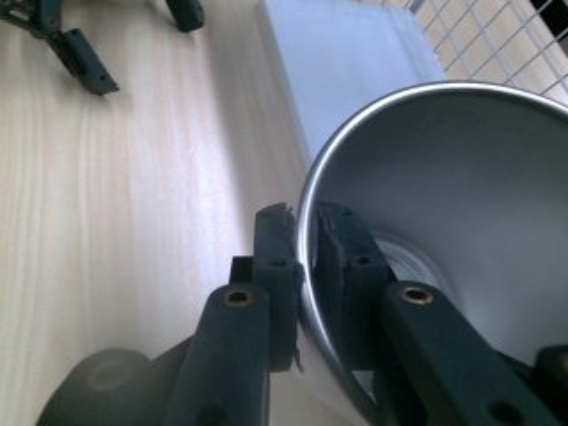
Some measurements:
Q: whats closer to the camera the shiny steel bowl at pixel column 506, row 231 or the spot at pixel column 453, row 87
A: the spot at pixel column 453, row 87
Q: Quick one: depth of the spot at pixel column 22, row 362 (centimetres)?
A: approx. 16.7 centimetres
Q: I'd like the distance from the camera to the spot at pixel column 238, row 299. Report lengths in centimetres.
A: approx. 7.2 centimetres
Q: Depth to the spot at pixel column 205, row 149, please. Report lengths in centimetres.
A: approx. 24.7 centimetres
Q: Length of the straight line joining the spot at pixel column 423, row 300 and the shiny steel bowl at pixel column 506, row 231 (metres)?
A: approx. 0.114 metres
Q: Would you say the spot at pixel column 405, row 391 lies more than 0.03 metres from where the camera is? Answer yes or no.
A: yes
